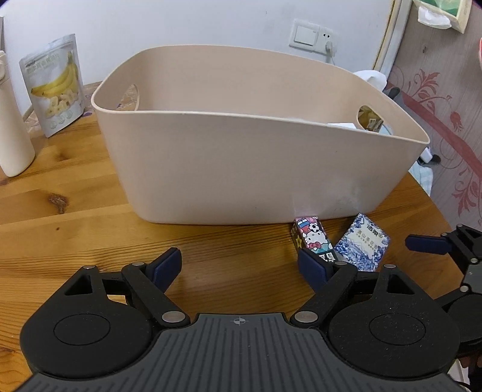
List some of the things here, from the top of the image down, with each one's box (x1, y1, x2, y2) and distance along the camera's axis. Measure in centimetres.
- white wall socket: [289, 19, 337, 55], 50.7 cm
- beige plastic bin: [92, 45, 429, 224], 11.5 cm
- blue white small box: [334, 213, 390, 272], 18.5 cm
- hello kitty small box: [291, 217, 338, 262], 18.7 cm

